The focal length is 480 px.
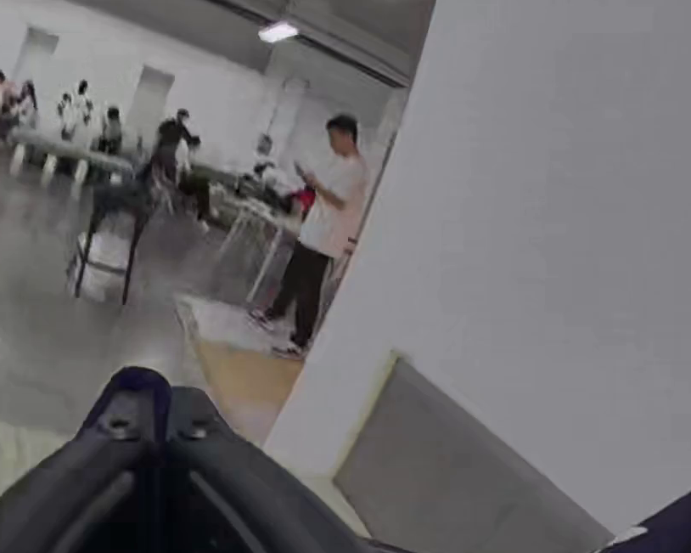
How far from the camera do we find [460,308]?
1.228 metres

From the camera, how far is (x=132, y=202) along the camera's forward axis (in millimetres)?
2758

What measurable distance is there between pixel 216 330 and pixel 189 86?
236.00 inches

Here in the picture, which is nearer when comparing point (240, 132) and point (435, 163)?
point (435, 163)

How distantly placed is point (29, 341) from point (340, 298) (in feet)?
5.060

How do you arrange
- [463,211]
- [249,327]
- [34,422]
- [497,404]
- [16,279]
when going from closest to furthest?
1. [497,404]
2. [463,211]
3. [34,422]
4. [16,279]
5. [249,327]

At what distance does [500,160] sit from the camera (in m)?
1.221

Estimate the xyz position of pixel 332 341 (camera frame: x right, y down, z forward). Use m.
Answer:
(-0.038, 0.218, 1.645)

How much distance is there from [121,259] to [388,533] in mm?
2490

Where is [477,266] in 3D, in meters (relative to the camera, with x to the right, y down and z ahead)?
(0.334, -0.017, 1.218)

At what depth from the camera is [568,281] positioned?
98.7 centimetres

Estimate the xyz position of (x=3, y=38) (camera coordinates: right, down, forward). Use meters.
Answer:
(-5.379, -3.899, 5.767)

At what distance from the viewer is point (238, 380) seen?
2701mm

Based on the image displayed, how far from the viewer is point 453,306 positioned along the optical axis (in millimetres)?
1250

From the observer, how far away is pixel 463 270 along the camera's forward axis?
4.112 ft

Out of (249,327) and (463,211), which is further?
(249,327)

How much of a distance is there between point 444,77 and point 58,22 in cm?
767.7

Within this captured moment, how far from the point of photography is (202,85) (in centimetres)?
776.8

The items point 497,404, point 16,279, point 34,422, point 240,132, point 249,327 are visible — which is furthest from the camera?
point 240,132

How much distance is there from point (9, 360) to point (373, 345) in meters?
1.567

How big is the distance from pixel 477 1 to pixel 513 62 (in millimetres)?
312

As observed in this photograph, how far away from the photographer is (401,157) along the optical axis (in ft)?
5.149

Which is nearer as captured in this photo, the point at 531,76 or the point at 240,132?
the point at 531,76
